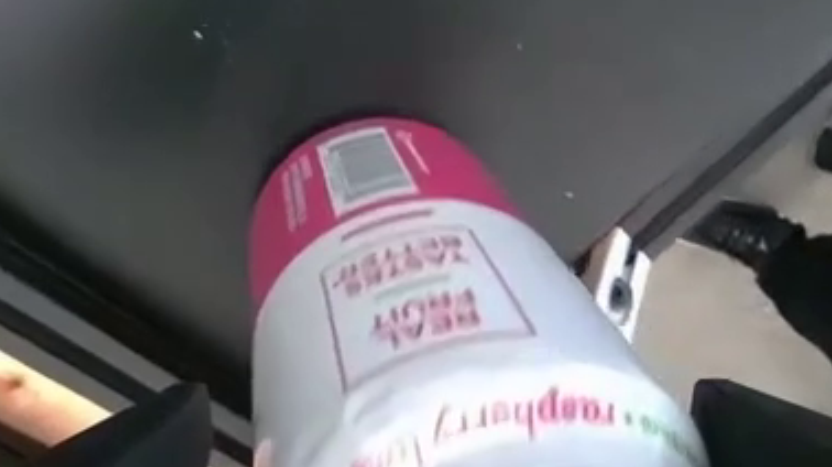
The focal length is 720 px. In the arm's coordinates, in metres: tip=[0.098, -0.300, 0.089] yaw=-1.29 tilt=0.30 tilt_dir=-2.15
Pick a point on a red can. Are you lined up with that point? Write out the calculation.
Red can: pixel (432, 404)
Going straight down, the gripper lands at: (448, 414)
Error right in the picture ≈ -0.007 m
Error up in the picture ≈ 0.017 m
Picture right, in the arm's axes = (cos(yaw), sin(yaw)) = (cos(-1.29), sin(-1.29)) = (0.277, -0.961)
Picture up, in the arm's axes = (-sin(yaw), cos(yaw)) = (0.961, 0.277)
Move = error right * picture right + error up * picture up = -0.007 * (0.277, -0.961) + 0.017 * (0.961, 0.277) = (0.014, 0.011) m
Goal = tip + move = (0.098, -0.300) + (0.014, 0.011) = (0.112, -0.289) m
Length of the move = sqrt(0.014^2 + 0.011^2) = 0.018 m
Lined up (within 0.02 m)? 0.018 < 0.02, so yes
